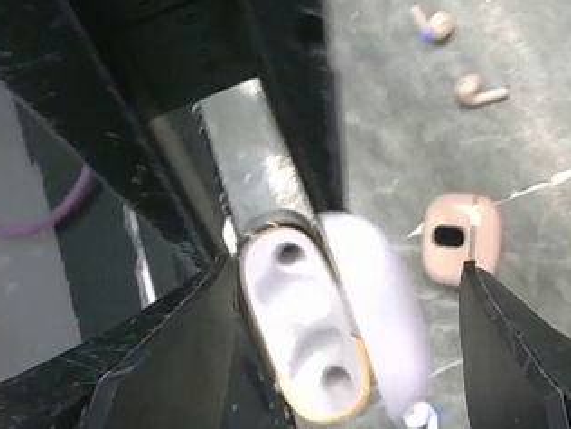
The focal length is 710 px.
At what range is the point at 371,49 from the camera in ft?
1.494

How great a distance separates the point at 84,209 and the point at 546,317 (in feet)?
1.003

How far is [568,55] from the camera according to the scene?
41.7cm

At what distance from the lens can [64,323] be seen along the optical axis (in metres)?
0.485

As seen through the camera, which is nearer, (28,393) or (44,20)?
(28,393)

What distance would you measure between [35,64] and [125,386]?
7.6cm

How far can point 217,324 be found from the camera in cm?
13.7

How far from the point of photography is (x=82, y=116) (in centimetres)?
15.2

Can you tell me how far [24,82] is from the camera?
14.3 centimetres

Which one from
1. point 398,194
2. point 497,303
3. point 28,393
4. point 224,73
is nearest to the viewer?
point 28,393

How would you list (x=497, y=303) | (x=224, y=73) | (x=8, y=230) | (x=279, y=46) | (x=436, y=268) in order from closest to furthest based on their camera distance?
(x=497, y=303), (x=279, y=46), (x=224, y=73), (x=436, y=268), (x=8, y=230)

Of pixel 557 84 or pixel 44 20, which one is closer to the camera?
pixel 44 20

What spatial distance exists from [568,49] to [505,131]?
6.4cm

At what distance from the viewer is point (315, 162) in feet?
0.552

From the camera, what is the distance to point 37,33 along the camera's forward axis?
0.137 meters

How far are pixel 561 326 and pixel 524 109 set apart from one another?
0.132 meters

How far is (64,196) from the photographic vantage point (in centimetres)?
49.9

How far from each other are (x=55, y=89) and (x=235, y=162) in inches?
12.81

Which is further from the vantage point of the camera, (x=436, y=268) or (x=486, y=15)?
(x=486, y=15)

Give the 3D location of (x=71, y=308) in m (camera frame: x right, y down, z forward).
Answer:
(-0.138, 0.061, 0.484)

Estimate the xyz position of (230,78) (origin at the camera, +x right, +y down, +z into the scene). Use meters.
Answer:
(-0.016, -0.040, 0.209)

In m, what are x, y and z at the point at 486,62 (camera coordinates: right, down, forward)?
(0.126, -0.095, 0.431)

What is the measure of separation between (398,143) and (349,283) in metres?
0.292
